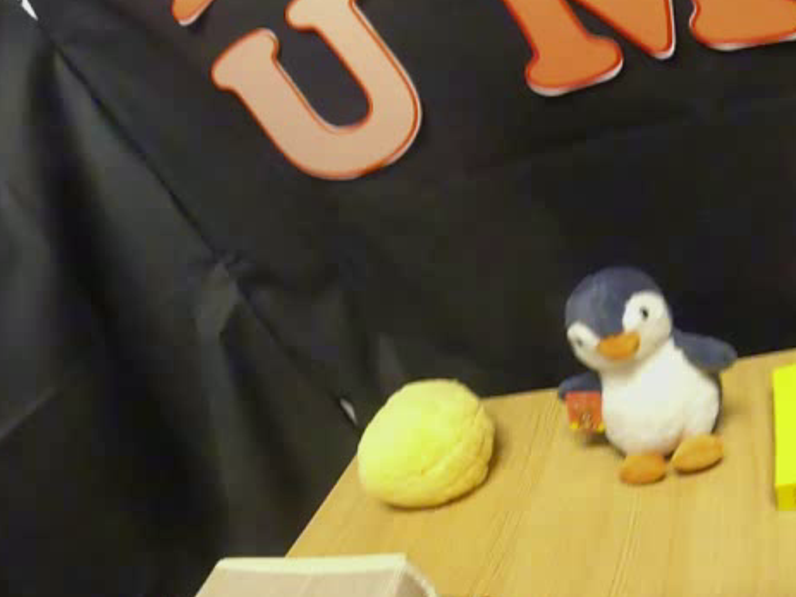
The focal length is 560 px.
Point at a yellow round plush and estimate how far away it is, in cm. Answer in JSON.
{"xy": [428, 434], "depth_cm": 61.4}
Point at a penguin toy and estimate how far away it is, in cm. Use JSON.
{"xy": [650, 365], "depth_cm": 44.2}
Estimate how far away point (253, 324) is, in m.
1.084
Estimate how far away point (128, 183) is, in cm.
97.7
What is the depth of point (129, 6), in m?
0.766
